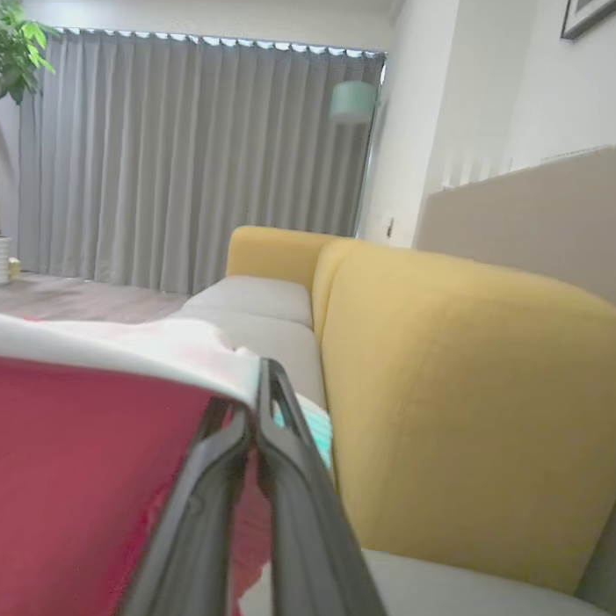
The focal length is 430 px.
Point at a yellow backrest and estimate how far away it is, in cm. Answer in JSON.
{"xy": [484, 363], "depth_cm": 49.2}
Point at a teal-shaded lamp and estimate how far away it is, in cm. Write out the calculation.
Position in the image: (356, 95)
Edges: (331, 100), (374, 105)
Span in pixels = √((374 - 331)² + (105 - 100)²) = 43 px
Physical span ≈ 29.3 cm
Depth = focal length × physical span / span in pixels = 430 × 29.3 / 43 = 293.0 cm
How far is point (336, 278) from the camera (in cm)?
149.2
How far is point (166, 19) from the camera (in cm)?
343.9
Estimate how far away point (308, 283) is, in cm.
284.3
